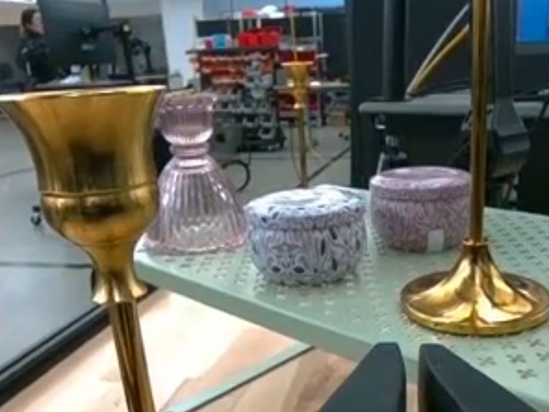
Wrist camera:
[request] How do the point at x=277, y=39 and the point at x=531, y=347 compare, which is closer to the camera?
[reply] the point at x=531, y=347
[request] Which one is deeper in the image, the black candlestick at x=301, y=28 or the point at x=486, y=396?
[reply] not in this picture
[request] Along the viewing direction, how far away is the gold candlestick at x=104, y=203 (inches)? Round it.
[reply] 5 inches
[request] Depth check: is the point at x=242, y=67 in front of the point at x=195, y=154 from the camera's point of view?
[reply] no
